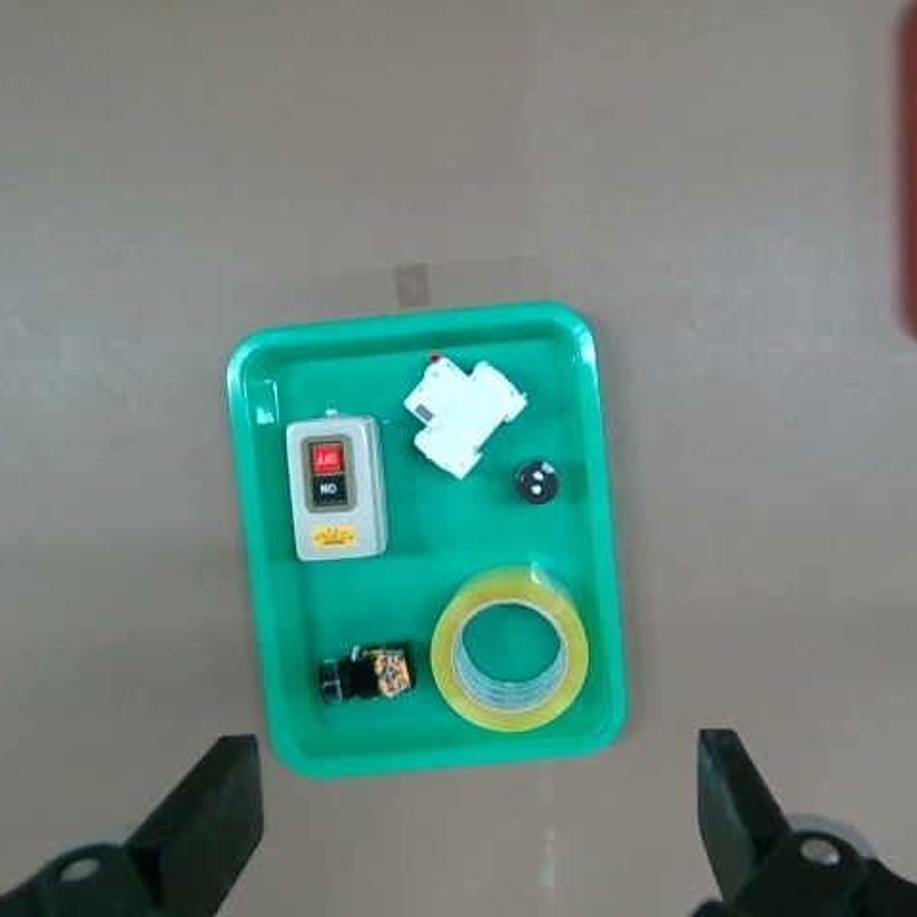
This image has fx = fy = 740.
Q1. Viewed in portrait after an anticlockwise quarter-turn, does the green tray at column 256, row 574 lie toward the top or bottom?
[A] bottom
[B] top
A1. [A]

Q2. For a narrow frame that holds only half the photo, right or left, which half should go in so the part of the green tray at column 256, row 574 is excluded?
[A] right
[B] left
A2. [A]

